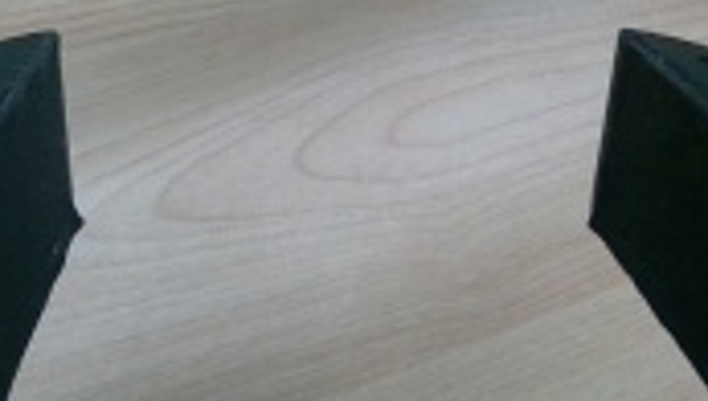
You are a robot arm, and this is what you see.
Q1. Does the surface at <382, 218> appear deeper in the image than the surface at <26, 173>?
A1. Yes

Q2. Compute the depth of the surface at <538, 333> in camera coordinates.
A2. About 174 mm

Q3. the depth at the surface at <10, 235>?
A3. About 84 mm

Q4. distance from camera to the surface at <67, 272>?
A4. About 163 mm

Q5. distance camera the surface at <263, 34>
A5. About 203 mm

Q6. what is distance of the surface at <124, 55> to the camera
A6. About 193 mm

Q7. In three-dimensional space, how far apart are the surface at <10, 235> and the surface at <263, 34>?
A7. About 126 mm

Q8. How far is the surface at <382, 218> located from the surface at <67, 272>?
A8. About 63 mm

